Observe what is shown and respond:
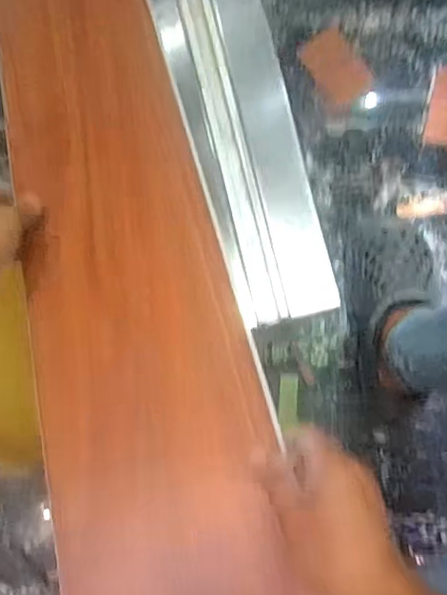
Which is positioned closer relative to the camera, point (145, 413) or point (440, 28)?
point (145, 413)

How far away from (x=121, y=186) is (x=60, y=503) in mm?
306

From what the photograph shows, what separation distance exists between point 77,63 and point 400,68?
51.7 centimetres

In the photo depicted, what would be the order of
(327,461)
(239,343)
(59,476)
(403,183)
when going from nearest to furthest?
(327,461) → (59,476) → (239,343) → (403,183)

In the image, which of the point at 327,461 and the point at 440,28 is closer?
the point at 327,461

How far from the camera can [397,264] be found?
0.80 meters

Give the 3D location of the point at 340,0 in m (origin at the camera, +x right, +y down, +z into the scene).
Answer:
(0.166, -0.435, 0.946)

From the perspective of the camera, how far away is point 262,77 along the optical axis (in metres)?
0.65

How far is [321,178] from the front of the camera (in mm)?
897

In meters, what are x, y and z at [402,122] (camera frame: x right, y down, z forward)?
(0.257, -0.246, 0.904)

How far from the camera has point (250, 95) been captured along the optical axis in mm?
646

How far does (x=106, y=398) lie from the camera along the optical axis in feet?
1.40

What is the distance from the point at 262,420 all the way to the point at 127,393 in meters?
0.11

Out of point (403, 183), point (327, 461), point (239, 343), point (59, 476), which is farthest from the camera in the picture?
point (403, 183)

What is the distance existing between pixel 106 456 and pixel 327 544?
0.17 meters

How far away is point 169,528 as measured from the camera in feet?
1.22

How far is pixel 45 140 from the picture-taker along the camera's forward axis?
22.77 inches

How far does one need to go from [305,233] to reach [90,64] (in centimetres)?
29.9

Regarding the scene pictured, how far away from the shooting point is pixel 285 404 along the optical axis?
2.686ft

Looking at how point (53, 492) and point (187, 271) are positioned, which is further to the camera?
point (187, 271)

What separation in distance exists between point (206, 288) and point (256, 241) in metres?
0.16

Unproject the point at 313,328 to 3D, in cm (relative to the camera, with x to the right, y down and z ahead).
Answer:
(13.1, 5.6, 84.9)

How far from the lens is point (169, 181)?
1.746 feet
